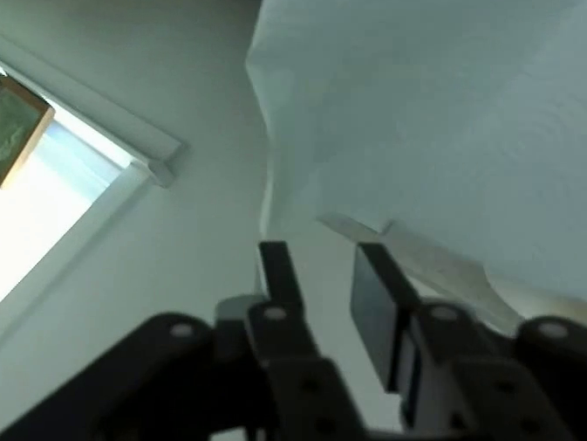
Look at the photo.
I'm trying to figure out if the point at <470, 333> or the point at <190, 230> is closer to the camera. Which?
The point at <470, 333>.

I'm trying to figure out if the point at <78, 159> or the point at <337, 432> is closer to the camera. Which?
The point at <337, 432>.

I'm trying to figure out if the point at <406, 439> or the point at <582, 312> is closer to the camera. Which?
The point at <406, 439>.

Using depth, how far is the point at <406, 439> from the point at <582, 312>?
Approx. 0.331 m.

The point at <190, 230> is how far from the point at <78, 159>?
Approx. 0.348 m.

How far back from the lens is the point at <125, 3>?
Approx. 1.009 m.

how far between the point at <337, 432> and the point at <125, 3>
Approx. 1.035 m.

